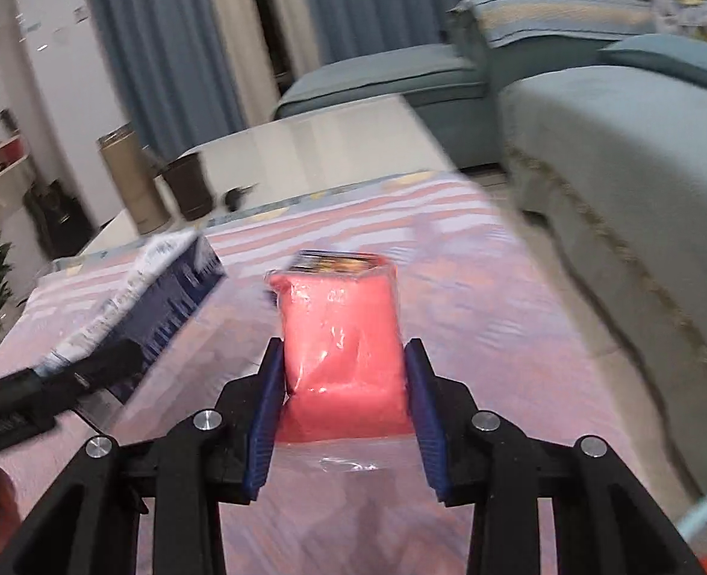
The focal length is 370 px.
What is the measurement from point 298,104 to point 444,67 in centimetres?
49.6

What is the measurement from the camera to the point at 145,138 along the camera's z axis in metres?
2.049

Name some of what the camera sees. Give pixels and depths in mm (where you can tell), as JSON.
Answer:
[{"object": "milk carton", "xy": [150, 304], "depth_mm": 181}, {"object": "dark cup", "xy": [189, 188], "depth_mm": 521}, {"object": "pink plastic-wrapped packet", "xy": [341, 334], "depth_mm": 116}, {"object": "tan cylinder", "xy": [132, 184], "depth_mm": 493}, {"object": "white table", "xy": [313, 141], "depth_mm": 727}, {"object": "grey-blue sofa", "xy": [680, 184]}]

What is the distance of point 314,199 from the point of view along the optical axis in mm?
480

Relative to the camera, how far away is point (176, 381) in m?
0.269

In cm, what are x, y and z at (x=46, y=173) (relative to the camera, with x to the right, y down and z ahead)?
(-186.5, -65.2, 159.8)

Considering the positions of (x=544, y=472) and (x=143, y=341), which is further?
(x=143, y=341)

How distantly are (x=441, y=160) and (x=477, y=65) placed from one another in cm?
79.4

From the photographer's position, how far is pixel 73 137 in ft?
5.045

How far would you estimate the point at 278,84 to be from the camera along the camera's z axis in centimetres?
200.5

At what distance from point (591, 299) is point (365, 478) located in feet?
2.433

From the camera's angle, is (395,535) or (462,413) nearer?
(462,413)

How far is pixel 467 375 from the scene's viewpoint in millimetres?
215

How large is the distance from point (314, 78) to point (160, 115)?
1.224m

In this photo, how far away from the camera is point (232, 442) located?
7.5 cm

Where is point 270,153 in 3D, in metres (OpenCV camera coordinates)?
(-0.175, -0.278, 0.732)

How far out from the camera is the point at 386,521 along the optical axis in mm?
157
